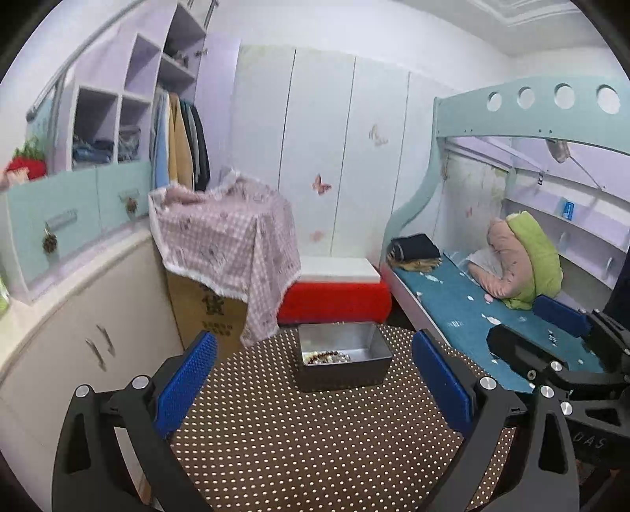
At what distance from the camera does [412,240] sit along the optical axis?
157.7 centimetres

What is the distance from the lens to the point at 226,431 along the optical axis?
263 mm

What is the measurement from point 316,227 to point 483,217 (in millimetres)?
1437

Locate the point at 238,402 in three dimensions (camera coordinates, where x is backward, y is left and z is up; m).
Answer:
(-0.315, 0.119, -0.211)

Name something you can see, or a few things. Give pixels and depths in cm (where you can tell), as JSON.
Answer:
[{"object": "red stool", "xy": [335, 295], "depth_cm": 146.0}, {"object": "blue mattress", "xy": [465, 307], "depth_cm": 113.1}, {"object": "dark metal box", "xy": [342, 362]}, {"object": "pink checked cloth", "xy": [232, 232], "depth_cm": 83.3}, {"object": "brown dotted tabletop", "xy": [315, 445], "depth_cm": 26.2}]

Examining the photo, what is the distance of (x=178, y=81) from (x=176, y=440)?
1.717 meters

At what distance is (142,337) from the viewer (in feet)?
2.359

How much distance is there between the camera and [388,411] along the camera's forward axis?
1.037 feet

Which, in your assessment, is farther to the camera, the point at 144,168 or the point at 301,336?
the point at 144,168

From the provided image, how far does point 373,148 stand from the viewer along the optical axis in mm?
1469

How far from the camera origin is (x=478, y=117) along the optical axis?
0.938 meters

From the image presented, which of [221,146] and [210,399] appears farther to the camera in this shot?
[221,146]

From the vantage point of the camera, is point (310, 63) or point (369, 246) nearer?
point (310, 63)

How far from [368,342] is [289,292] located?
1.001 m

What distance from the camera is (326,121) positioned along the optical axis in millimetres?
1377

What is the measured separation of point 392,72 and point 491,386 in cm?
186.8

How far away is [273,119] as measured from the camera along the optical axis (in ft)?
4.384

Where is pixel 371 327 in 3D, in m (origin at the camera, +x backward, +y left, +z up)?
(-0.429, -0.101, -0.117)
